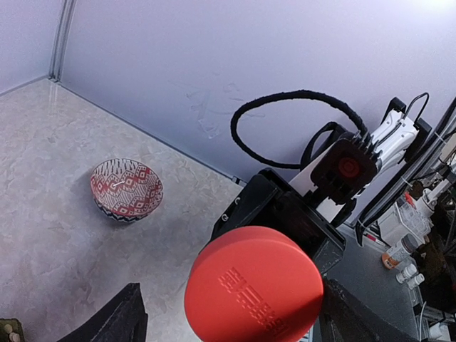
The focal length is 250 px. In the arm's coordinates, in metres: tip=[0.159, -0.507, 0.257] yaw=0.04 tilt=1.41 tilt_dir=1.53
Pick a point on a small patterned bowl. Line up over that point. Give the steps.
Small patterned bowl: at (127, 189)
Spot straight below the gripper: (232, 296)
Gap right in the picture: about -0.086 m
Gap up in the picture: about 0.267 m
Picture right, in the arm's axes = (cos(yaw), sin(yaw)) = (cos(0.04), sin(0.04)) = (0.999, 0.040)
Picture up, in the arm's axes = (-sin(yaw), cos(yaw)) = (-0.040, 0.999)
Move = gap right * picture right + gap up * picture up = -0.086 * (0.999, 0.040) + 0.267 * (-0.040, 0.999) = (-0.097, 0.263) m
Goal = tip + move = (0.159, -0.507) + (-0.097, 0.263) = (0.062, -0.244) m
Distance to move = sqrt((-0.097)^2 + 0.263^2) = 0.280 m
Already lined up (within 0.02 m)? 0.280 >= 0.02, so no
